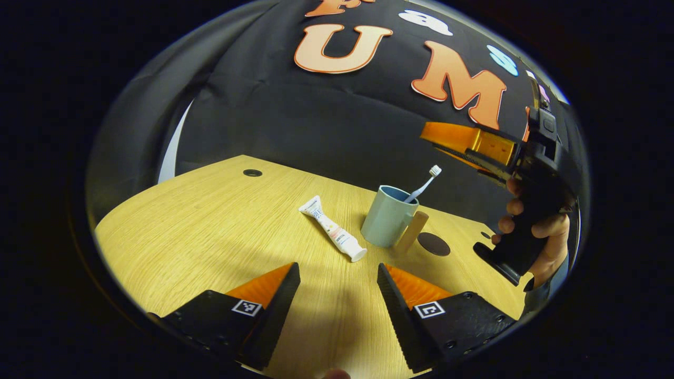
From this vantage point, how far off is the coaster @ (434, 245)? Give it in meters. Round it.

0.33 meters

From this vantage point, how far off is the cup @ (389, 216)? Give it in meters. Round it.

0.26 meters

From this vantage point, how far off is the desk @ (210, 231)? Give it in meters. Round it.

0.19 meters

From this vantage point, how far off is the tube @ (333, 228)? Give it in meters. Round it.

0.25 meters

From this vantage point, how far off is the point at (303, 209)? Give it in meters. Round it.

0.32 meters

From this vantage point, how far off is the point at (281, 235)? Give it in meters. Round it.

0.24 meters

